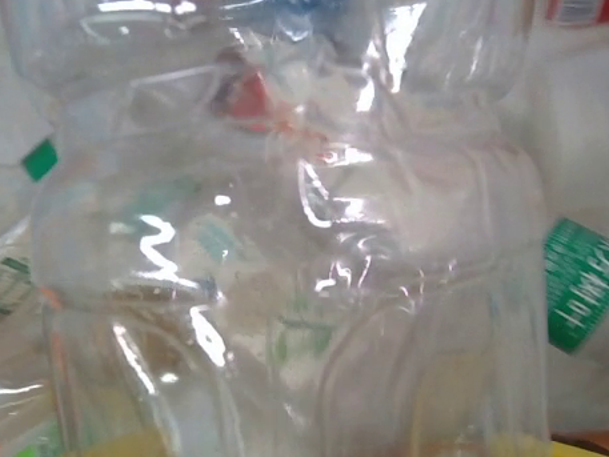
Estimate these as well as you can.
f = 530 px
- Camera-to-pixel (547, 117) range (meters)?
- Around 0.185 m
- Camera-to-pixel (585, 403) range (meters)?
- Around 0.185 m
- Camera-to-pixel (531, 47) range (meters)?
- Around 0.250 m
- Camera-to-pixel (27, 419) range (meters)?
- Around 0.221 m
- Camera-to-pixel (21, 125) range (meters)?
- Around 0.351 m
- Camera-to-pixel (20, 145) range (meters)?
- Around 0.344 m
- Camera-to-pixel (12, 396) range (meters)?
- Around 0.219 m
